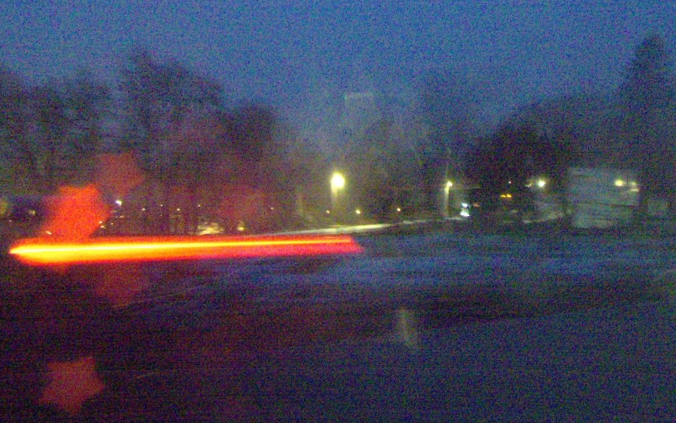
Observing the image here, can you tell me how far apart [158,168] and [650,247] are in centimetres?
4544

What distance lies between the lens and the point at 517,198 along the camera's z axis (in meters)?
46.8

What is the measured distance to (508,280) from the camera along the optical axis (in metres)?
8.64

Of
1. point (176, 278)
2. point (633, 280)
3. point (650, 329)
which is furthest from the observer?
point (633, 280)

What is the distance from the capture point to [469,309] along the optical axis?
737 centimetres

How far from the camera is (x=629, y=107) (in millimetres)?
62517

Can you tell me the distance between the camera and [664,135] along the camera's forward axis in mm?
62409

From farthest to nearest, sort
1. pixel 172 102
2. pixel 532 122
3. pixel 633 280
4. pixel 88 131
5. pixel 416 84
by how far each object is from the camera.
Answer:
1. pixel 172 102
2. pixel 88 131
3. pixel 532 122
4. pixel 416 84
5. pixel 633 280

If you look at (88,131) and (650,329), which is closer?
(650,329)

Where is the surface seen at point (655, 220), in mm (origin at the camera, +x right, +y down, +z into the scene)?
(17737, 493, 31499)

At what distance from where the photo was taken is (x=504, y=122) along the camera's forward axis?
156ft

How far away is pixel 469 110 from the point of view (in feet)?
143

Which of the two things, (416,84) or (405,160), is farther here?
(416,84)

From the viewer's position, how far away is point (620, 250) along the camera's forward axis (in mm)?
15351

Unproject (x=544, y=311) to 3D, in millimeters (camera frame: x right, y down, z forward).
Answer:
(2810, 1305, 7698)

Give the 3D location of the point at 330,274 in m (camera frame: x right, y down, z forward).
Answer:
(-0.04, 0.32, 2.95)

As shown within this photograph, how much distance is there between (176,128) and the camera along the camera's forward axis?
197ft

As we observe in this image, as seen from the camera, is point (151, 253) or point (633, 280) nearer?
point (151, 253)

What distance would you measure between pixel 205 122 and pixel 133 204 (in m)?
56.9

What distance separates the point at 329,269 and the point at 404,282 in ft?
1.76

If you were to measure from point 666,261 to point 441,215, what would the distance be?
1261 inches

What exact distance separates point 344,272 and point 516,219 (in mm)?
46132

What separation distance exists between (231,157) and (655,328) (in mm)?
67983
